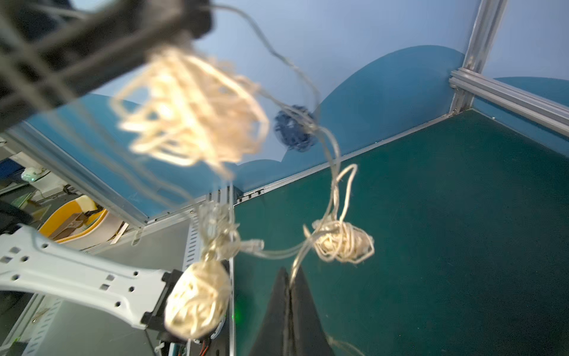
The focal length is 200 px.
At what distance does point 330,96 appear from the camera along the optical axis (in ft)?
1.707

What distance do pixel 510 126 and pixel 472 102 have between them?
0.361ft

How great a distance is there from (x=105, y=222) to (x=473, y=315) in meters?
0.892

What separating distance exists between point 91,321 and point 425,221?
76.6 centimetres

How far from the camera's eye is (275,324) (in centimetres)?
6.7

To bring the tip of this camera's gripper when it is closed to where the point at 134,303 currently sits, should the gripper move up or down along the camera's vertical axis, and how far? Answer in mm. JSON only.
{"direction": "down", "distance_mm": 112}

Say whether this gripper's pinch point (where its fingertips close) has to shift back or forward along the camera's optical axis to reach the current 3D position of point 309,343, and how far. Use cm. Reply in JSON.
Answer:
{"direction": "back", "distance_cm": 3.9}

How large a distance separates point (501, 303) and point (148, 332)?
0.624 metres

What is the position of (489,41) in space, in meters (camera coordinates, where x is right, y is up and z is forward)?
(0.507, 0.292, 0.492)

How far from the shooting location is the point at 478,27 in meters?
0.488

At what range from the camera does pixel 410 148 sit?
54.2 cm

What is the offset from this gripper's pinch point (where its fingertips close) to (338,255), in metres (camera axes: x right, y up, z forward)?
(0.021, 0.011, 0.002)

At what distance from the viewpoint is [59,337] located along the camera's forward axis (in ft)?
1.492

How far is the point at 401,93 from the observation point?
0.560m

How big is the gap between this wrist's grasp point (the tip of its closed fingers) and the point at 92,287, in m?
0.302

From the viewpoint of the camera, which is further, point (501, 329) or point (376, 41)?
point (376, 41)

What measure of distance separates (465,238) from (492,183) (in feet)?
0.486

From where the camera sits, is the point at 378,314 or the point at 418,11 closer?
the point at 378,314

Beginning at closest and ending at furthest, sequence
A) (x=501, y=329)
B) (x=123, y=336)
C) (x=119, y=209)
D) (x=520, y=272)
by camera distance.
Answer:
(x=501, y=329) < (x=520, y=272) < (x=123, y=336) < (x=119, y=209)

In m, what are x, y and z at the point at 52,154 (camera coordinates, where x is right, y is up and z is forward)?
(-0.512, 0.026, 0.437)

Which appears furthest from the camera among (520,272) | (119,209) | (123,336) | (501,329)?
(119,209)

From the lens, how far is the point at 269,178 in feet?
2.109

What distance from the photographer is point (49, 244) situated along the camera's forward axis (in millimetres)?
245

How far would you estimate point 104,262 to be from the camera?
265 mm

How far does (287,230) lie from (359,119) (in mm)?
358

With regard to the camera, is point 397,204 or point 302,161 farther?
point 302,161

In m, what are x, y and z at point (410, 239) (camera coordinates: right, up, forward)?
(0.245, -0.130, 0.390)
